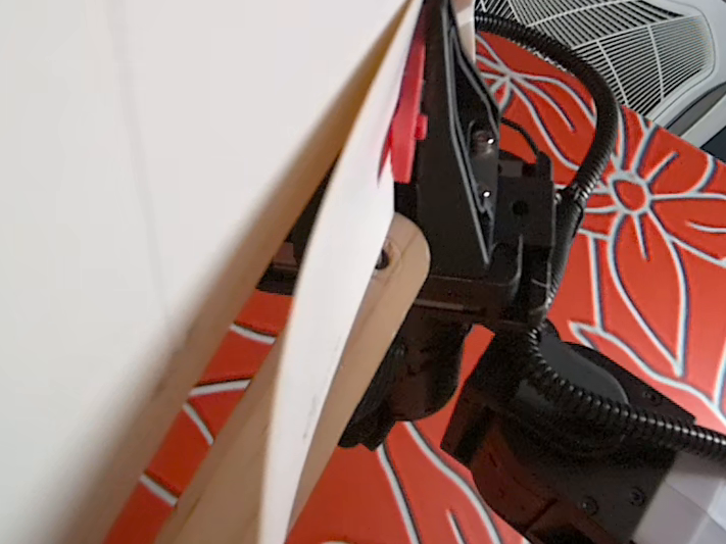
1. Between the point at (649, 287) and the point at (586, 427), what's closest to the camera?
the point at (586, 427)
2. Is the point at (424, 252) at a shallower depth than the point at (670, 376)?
yes
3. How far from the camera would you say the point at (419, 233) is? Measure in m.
~0.222 m
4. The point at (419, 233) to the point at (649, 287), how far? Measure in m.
~0.492 m
